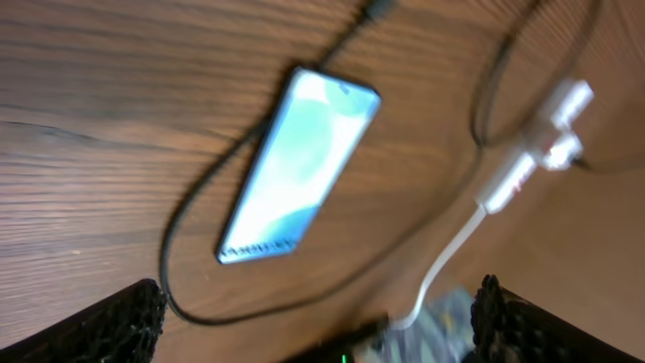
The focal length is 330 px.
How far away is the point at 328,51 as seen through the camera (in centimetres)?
19.2

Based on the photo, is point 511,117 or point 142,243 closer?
point 142,243

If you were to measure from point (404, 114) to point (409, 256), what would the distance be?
29.5cm

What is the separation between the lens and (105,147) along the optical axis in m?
0.155

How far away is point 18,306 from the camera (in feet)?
0.596

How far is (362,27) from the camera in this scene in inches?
7.70

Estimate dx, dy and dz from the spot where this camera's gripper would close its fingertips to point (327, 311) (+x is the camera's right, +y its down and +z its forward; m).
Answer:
(0.006, 0.146, 0.361)

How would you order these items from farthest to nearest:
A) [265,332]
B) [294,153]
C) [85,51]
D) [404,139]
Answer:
[265,332] → [404,139] → [294,153] → [85,51]

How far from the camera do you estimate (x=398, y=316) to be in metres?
0.712

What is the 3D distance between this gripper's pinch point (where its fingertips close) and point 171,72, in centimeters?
12.3

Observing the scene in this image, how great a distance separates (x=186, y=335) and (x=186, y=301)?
52mm

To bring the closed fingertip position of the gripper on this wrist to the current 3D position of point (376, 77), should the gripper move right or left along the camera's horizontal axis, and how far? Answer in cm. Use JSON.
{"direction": "right", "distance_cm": 3.8}

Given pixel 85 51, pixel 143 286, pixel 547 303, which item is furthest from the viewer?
pixel 547 303

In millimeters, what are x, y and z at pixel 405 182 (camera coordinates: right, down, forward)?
(87, 0, 346)

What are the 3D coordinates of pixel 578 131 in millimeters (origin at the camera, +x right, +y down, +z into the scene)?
(486, -96, 616)

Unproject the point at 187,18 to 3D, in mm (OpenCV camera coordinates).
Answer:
(-59, -71, 142)

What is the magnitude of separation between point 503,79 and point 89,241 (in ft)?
1.224

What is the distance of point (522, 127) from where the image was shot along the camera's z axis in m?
0.436

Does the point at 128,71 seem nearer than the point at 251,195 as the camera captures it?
Yes

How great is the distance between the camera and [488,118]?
14.31 inches

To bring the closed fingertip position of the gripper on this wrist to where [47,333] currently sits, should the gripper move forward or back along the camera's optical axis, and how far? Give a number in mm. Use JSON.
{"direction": "back", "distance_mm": 33}

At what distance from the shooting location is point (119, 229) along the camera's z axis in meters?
0.188

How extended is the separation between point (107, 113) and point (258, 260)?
17.6cm

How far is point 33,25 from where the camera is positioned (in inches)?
4.58

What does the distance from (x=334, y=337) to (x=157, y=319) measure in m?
0.511

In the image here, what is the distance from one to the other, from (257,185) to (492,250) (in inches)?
32.16

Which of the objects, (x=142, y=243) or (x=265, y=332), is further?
(x=265, y=332)
